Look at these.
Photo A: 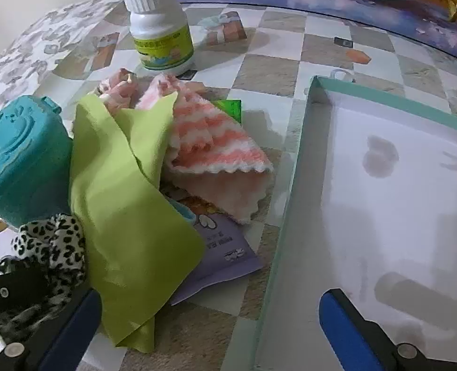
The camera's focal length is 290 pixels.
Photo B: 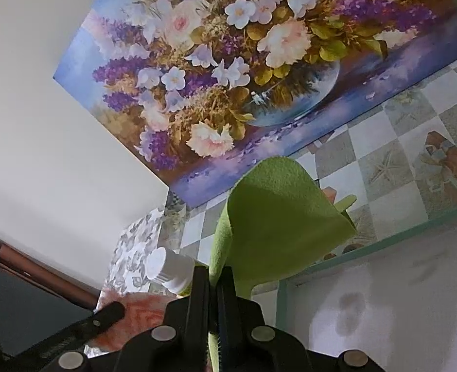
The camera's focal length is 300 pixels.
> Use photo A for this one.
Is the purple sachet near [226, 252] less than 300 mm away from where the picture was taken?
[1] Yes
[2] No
1
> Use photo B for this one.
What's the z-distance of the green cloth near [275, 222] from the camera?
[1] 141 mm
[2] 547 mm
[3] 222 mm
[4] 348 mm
1
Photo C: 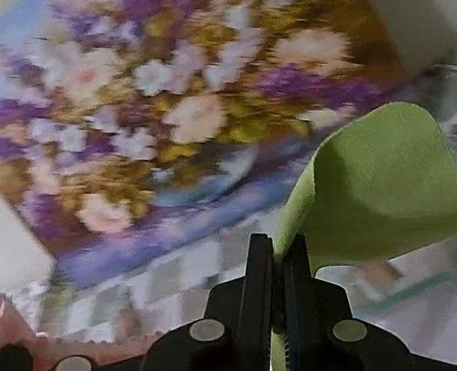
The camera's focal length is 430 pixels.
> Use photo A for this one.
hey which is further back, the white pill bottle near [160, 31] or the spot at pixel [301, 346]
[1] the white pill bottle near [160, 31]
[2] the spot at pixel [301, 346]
1
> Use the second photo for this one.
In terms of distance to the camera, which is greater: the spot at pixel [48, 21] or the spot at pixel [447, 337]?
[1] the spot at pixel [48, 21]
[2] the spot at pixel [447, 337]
1
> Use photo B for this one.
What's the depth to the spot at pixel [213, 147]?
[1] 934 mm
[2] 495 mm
2
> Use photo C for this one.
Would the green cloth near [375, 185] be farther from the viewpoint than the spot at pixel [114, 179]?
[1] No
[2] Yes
1
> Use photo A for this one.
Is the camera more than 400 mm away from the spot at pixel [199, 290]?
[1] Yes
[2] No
2
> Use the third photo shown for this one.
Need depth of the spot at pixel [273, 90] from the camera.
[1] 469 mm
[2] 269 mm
1
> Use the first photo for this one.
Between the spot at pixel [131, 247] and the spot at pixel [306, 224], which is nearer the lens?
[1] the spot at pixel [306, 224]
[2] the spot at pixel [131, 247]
2
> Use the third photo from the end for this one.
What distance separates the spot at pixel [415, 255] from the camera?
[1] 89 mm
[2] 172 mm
2
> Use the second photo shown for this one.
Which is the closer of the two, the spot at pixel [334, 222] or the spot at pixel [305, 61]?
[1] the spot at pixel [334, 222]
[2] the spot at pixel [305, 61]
1
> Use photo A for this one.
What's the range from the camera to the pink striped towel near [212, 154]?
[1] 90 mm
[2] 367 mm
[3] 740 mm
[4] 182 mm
4
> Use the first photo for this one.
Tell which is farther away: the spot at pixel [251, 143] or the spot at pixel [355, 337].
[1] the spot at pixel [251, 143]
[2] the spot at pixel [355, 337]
1
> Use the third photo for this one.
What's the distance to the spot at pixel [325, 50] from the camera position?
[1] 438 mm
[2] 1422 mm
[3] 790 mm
1
